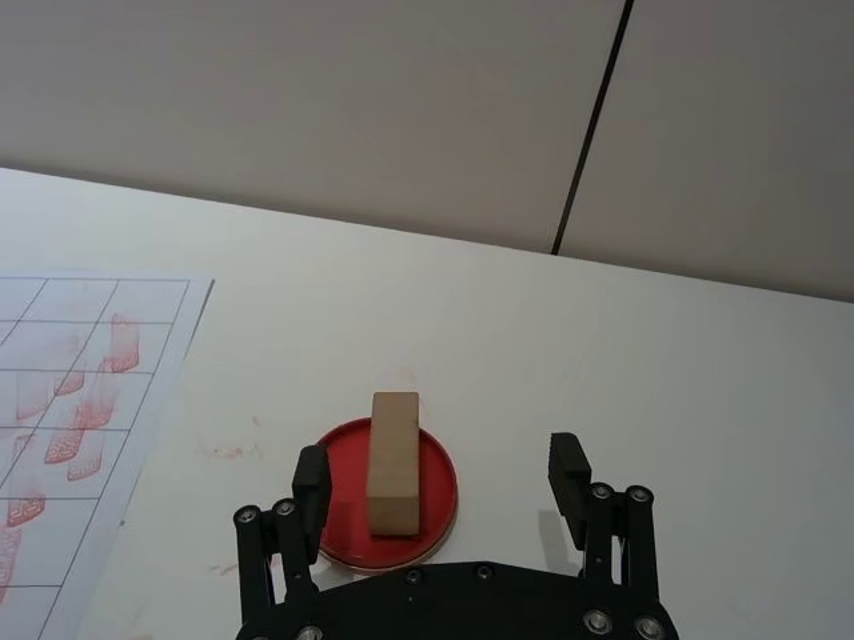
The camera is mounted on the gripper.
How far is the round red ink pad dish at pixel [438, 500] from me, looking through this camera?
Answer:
204 mm.
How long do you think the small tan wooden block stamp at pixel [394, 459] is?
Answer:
52 mm.
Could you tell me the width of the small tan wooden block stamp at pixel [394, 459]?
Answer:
18 mm.
